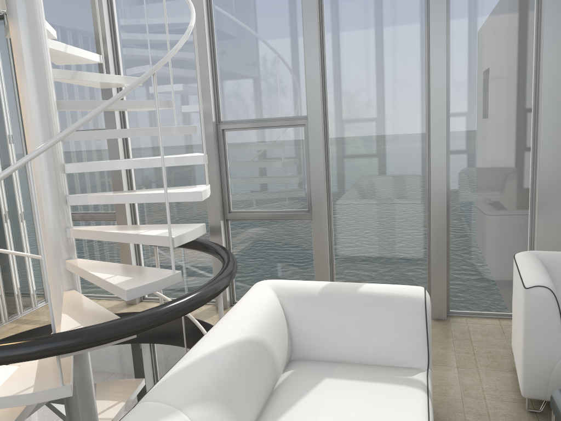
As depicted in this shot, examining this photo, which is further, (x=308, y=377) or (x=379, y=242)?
(x=379, y=242)

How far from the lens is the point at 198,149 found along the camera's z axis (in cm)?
421

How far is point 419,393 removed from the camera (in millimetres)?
2113

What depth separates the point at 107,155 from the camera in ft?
14.7

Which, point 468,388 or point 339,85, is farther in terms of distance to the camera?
point 339,85

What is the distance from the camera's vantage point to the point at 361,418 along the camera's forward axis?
1942 mm

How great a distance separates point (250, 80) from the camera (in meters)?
3.97

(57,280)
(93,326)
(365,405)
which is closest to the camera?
(365,405)

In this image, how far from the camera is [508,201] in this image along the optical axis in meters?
3.61

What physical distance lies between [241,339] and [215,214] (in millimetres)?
2212

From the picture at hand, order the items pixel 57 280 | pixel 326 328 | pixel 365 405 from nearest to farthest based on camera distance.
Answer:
1. pixel 365 405
2. pixel 326 328
3. pixel 57 280

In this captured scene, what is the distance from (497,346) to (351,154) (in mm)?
1735

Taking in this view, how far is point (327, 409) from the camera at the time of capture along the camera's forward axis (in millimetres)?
2017

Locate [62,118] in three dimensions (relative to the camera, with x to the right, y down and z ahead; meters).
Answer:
(-2.03, -0.86, 4.52)

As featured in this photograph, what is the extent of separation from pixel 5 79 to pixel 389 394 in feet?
13.9

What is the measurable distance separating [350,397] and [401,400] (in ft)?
0.70

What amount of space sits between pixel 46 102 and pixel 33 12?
517 millimetres

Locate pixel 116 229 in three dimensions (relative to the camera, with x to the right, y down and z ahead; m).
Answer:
(-0.99, 0.12, 2.92)

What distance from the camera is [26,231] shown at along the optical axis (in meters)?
4.49

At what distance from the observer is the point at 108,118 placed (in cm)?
426

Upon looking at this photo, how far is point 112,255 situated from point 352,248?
7.53 ft

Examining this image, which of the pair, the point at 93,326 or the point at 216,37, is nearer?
the point at 93,326

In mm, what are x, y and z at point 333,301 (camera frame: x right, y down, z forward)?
(270, 463, 2480)
